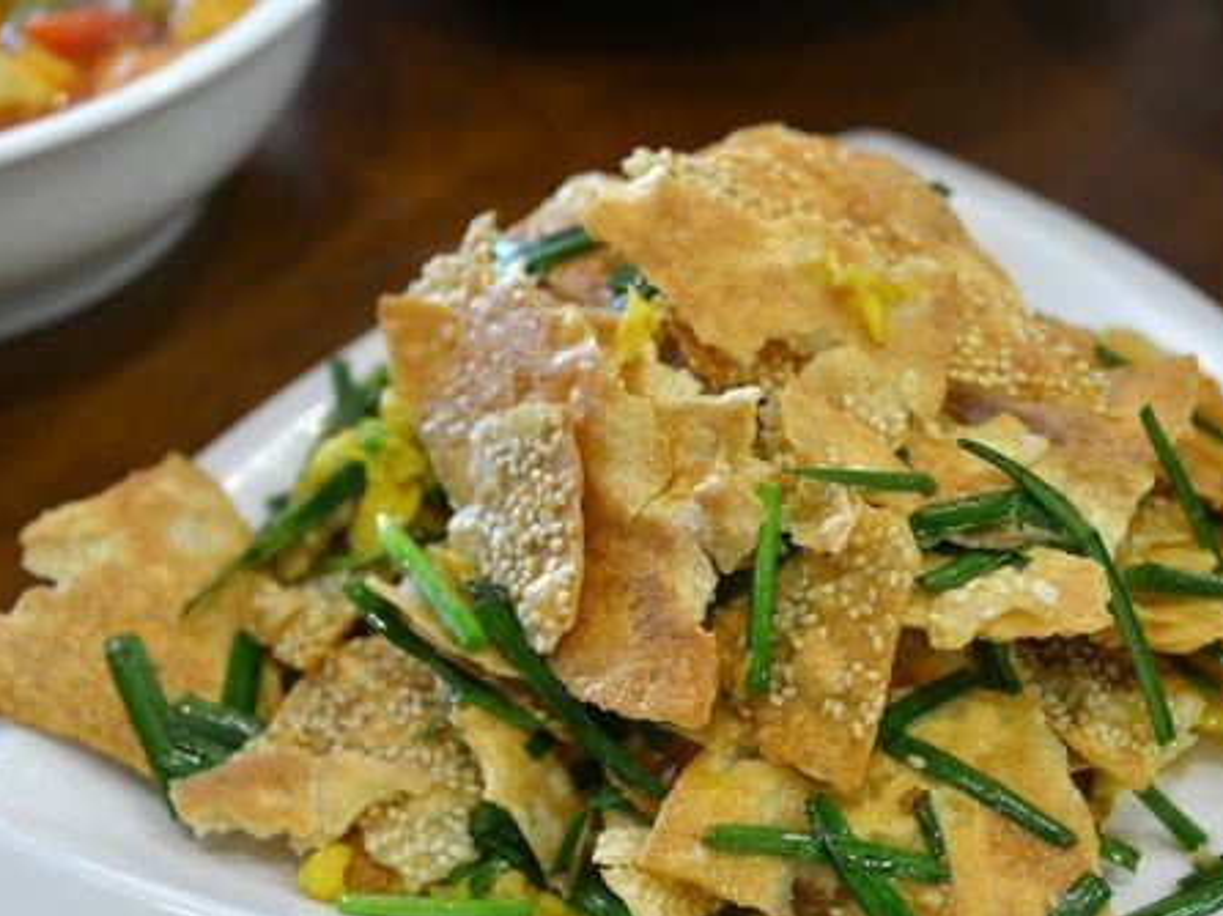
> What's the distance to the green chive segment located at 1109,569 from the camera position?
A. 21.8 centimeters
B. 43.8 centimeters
B.
